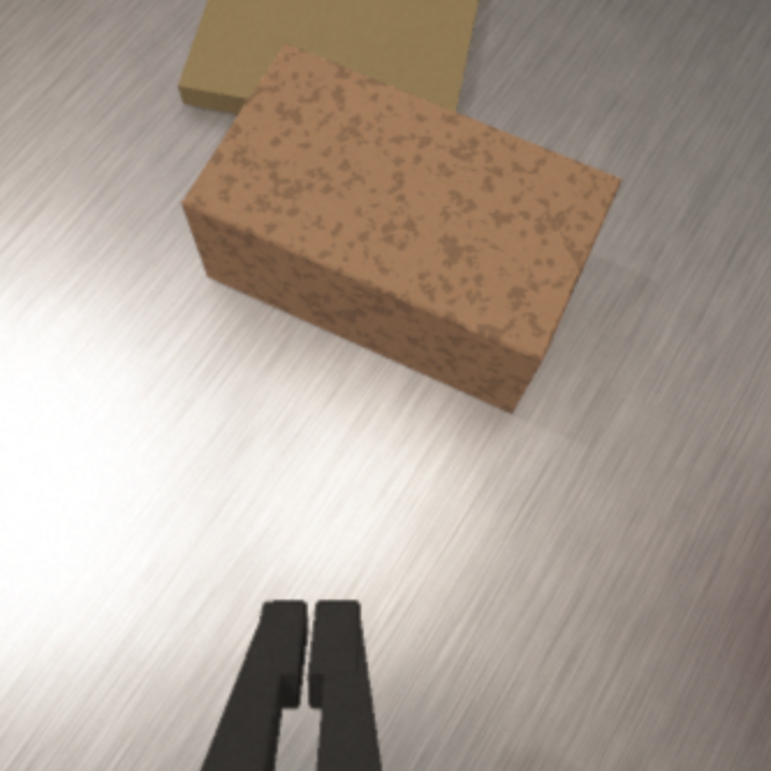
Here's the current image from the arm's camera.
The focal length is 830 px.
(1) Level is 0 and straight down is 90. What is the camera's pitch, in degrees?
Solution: 70
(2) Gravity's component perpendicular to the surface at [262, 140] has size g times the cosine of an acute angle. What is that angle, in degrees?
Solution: 0
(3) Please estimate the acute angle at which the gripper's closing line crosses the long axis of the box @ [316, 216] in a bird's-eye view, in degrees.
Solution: 26
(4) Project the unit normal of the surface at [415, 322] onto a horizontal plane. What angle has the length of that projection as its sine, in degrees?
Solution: 90
